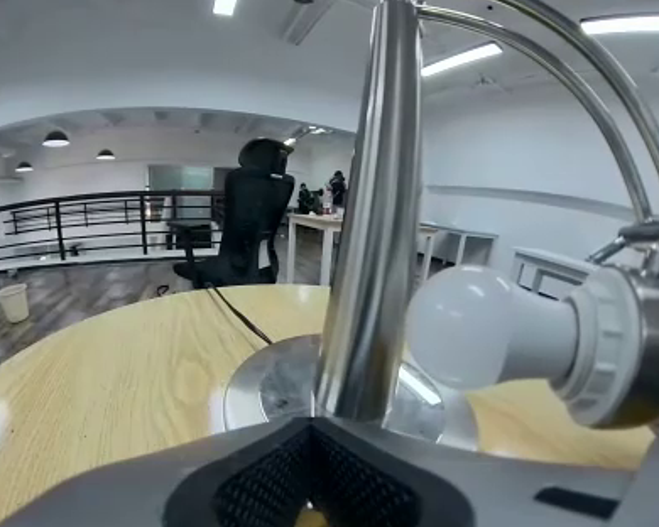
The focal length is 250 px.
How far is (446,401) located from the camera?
0.482ft

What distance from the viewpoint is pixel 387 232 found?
0.10m

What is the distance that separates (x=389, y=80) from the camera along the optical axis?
0.09 metres

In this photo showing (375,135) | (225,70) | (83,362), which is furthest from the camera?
(225,70)

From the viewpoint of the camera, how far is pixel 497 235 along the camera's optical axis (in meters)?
3.78

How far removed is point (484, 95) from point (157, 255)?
5.71 metres

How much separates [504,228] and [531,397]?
4.42 meters

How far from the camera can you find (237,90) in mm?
3139

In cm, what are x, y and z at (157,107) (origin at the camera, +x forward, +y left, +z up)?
(273.2, 222.2, 216.1)

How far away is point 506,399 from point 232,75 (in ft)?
13.99

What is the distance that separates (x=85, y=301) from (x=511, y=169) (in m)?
5.55

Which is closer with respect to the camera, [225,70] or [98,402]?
[98,402]

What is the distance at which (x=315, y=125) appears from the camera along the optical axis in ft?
12.60

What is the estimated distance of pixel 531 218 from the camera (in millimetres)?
3315

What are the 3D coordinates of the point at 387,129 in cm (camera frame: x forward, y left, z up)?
(9.7, -2.4, 5.4)

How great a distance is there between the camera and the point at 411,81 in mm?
95

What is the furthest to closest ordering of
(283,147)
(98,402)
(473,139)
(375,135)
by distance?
(473,139) → (283,147) → (98,402) → (375,135)

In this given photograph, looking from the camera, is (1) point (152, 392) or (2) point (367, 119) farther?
(1) point (152, 392)

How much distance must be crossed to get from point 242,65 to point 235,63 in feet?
0.32

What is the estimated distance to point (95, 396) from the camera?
129mm

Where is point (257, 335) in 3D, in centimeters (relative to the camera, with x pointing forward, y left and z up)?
(25.9, 7.7, -7.7)

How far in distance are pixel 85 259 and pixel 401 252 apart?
4413 millimetres

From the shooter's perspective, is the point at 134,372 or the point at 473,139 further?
the point at 473,139
